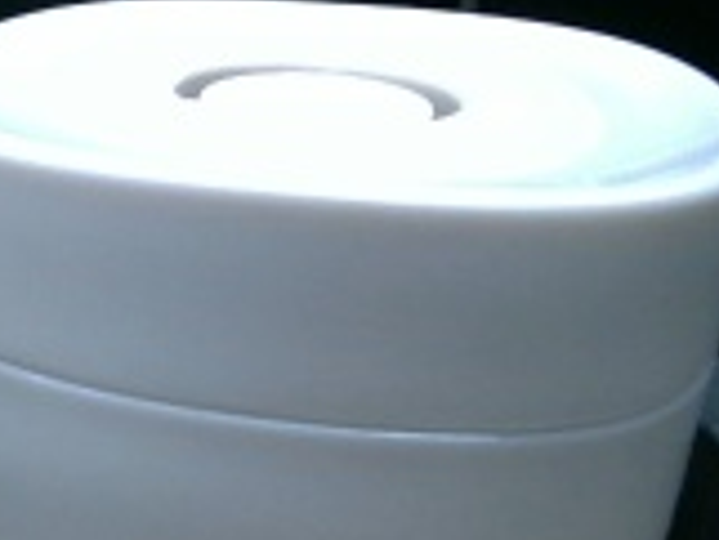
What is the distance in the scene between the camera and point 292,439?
0.193 ft

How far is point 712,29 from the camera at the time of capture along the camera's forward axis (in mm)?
1108

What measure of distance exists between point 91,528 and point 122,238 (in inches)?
0.83

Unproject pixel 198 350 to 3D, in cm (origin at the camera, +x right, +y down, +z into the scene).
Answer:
(-1.0, 0.5, 5.7)

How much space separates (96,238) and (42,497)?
2.0 centimetres

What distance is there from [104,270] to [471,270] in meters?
0.021

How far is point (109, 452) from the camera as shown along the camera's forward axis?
2.38 inches

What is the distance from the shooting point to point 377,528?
0.062m

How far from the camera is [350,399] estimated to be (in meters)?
0.058

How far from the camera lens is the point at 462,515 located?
6.3 cm

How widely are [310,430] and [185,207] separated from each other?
0.016 metres

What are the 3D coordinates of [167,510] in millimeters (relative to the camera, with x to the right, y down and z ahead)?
(-12, 16, 61)

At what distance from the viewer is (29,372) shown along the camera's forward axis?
0.199ft

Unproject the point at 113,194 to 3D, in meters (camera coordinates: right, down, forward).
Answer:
(-0.014, -0.004, 0.055)

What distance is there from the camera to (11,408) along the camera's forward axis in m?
0.062

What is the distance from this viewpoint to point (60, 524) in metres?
0.064
